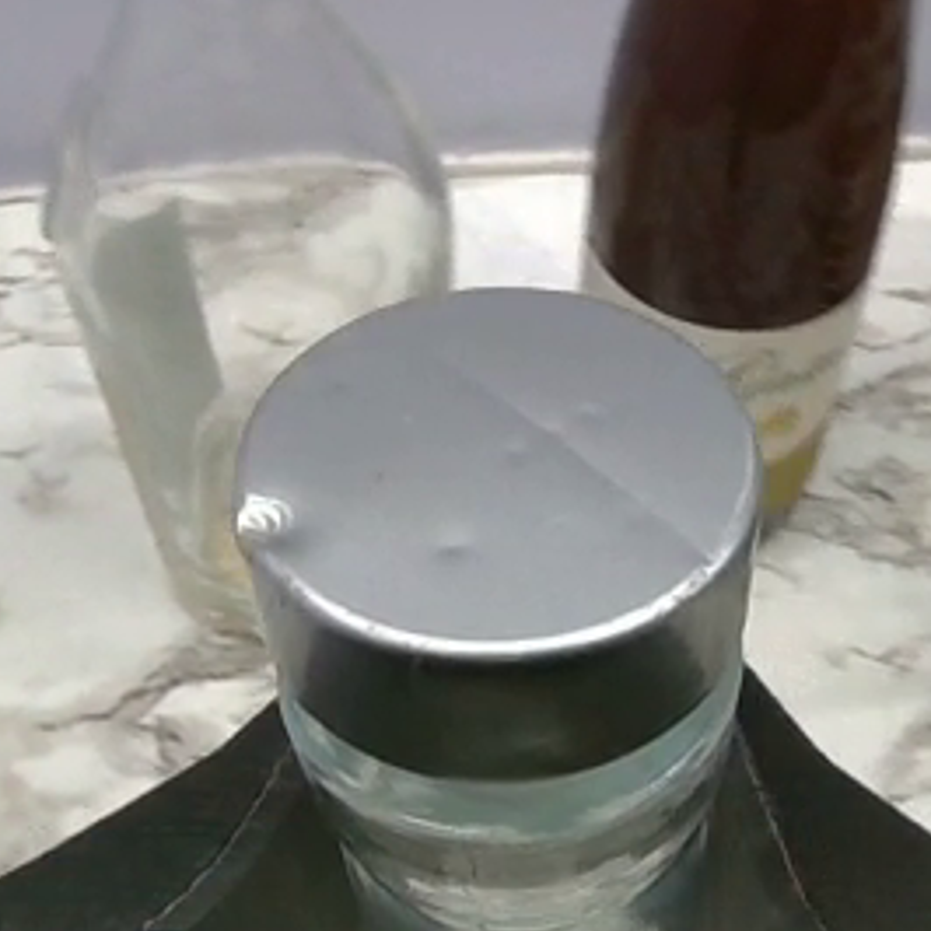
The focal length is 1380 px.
Tell me how wide the silver cap at [498, 484] is. Round it.
Approx. 4 centimetres
distance from camera to the silver cap at [498, 484]? Round it.
Approx. 10 centimetres
